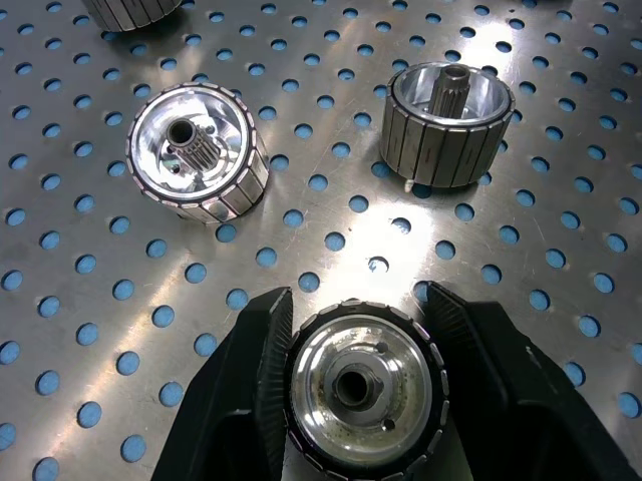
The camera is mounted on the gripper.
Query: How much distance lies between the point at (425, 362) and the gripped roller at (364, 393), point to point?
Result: The direct distance between the point at (425, 362) and the gripped roller at (364, 393) works out to 1.6 cm.
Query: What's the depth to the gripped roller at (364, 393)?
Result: The gripped roller at (364, 393) appears at a camera distance of 8.8 cm.
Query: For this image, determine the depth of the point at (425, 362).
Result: The range from the camera to the point at (425, 362) is 9.0 cm.
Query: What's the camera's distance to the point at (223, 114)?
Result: In camera coordinates, the point at (223, 114) has a depth of 11.8 cm.
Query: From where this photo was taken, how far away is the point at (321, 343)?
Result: The point at (321, 343) is at a depth of 9.5 cm.
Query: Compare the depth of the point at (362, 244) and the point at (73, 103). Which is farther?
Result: Ranking the point at (362, 244) and the point at (73, 103) by depth, the farther comes out as the point at (73, 103).
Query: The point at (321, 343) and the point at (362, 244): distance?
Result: As the crow flies, the point at (321, 343) to the point at (362, 244) is 4.1 cm.
